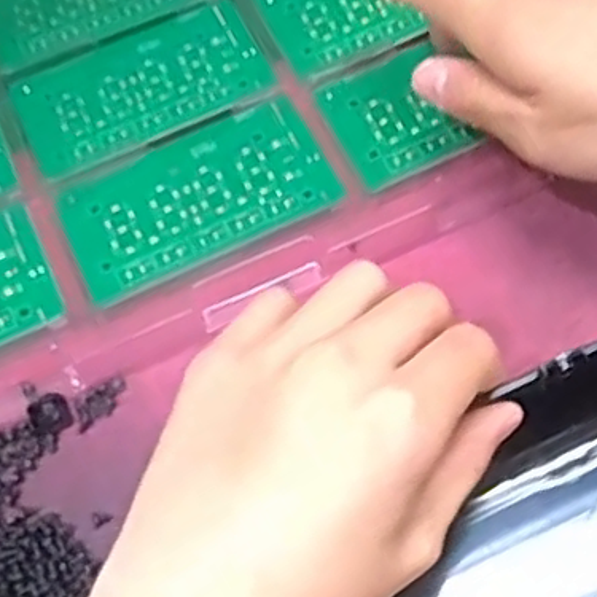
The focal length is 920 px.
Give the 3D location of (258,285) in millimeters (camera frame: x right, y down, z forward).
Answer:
(-15, -5, 359)

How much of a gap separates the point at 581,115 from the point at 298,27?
168mm

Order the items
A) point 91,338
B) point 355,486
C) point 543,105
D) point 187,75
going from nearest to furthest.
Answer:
1. point 355,486
2. point 543,105
3. point 91,338
4. point 187,75

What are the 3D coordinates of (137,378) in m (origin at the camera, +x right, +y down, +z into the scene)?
(-0.060, 0.030, 0.346)

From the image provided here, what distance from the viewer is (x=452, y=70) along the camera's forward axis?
33.4 centimetres

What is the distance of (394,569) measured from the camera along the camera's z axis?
0.242 m

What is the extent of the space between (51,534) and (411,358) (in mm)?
148

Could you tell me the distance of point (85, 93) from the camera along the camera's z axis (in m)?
0.411

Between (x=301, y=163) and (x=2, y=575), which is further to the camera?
(x=301, y=163)

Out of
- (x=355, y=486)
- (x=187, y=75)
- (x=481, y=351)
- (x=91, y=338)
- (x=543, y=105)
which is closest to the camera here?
(x=355, y=486)

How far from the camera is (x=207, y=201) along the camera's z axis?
1.217 feet

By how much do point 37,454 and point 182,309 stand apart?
74 mm

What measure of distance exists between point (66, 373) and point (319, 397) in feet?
0.479

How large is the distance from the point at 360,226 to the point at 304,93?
6.8 centimetres

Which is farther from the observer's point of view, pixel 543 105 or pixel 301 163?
pixel 301 163

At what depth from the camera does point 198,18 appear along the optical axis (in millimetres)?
424

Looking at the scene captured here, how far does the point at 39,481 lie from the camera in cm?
33.1

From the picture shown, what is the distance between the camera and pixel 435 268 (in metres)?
0.356

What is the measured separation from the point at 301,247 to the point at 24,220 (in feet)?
0.365

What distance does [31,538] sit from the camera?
317mm

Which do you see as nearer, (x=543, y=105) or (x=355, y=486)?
(x=355, y=486)

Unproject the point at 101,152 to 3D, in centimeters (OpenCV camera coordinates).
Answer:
(-8.2, -6.1, 39.3)

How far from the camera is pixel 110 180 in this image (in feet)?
1.253
